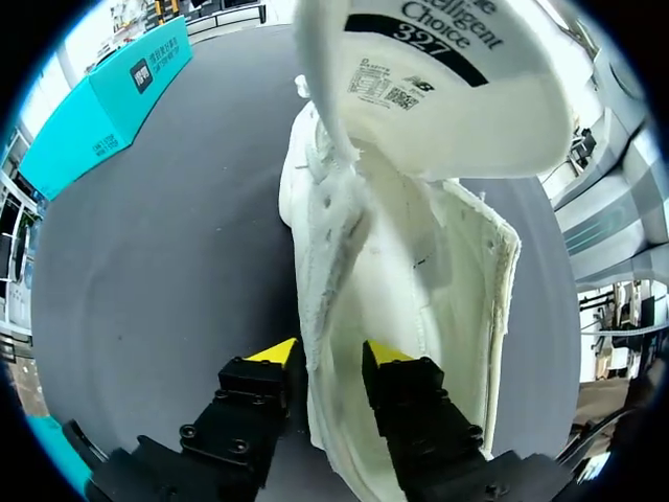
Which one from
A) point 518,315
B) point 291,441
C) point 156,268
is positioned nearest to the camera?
point 291,441

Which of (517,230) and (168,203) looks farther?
(517,230)

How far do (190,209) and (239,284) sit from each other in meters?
0.084

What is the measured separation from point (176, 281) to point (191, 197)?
0.251 ft

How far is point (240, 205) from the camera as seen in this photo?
6.53 inches

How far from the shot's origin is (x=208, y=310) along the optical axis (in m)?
0.138

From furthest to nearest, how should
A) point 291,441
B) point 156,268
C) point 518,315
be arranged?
point 518,315 → point 156,268 → point 291,441

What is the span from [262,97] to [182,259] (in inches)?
8.55

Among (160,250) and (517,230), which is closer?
(160,250)

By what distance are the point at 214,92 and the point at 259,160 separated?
0.183 meters

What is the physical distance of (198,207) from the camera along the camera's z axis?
0.161 m

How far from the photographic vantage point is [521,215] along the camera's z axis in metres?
0.210

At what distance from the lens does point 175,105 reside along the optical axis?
207mm

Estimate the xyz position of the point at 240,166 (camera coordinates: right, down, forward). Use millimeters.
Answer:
(-84, -82, 178)

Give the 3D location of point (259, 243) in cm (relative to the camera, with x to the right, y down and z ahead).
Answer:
(-5.4, -1.0, 15.8)

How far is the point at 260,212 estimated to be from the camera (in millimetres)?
166

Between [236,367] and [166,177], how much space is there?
0.202 metres

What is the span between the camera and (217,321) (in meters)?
0.136

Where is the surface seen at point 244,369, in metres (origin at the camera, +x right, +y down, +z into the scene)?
(-0.037, 0.047, 0.078)

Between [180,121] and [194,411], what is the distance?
317mm

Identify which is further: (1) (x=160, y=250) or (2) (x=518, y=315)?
(2) (x=518, y=315)

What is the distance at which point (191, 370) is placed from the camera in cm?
12.2

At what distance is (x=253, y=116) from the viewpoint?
0.202 metres
